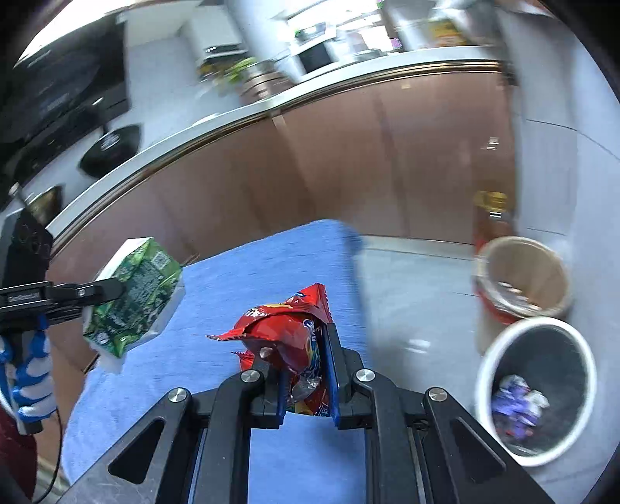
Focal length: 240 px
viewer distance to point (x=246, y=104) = 117.4 centimetres
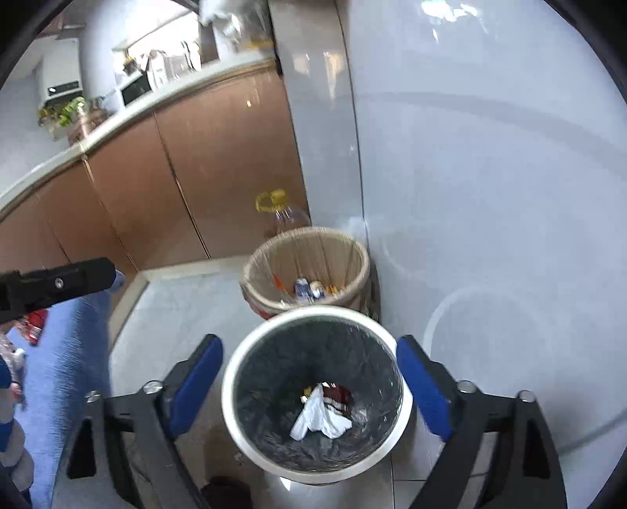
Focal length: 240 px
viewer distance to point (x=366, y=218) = 56.7 centimetres
